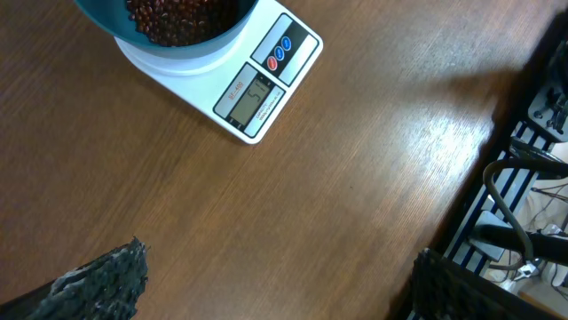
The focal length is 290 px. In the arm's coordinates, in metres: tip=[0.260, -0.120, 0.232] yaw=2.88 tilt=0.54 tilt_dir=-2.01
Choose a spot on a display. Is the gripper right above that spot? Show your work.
Display: at (253, 96)
Spot straight below the gripper: (261, 204)
Offset right in the picture ≈ -0.011 m
Offset up in the picture ≈ 0.121 m
Picture right, in the arm's axes = (cos(yaw), sin(yaw)) = (cos(2.88), sin(2.88)) = (-0.966, 0.259)
Picture up, in the arm's axes = (-sin(yaw), cos(yaw)) = (-0.259, -0.966)
Move = offset right × picture right + offset up × picture up = -0.011 × (-0.966, 0.259) + 0.121 × (-0.259, -0.966) = (-0.021, -0.120) m
Target = tip + move = (0.260, -0.120) + (-0.021, -0.120) = (0.239, -0.240) m
Length of the move = √((-0.021)² + (-0.120)²) = 0.122 m
Lined up (within 0.02 m)? 0.122 ≥ 0.02, so no
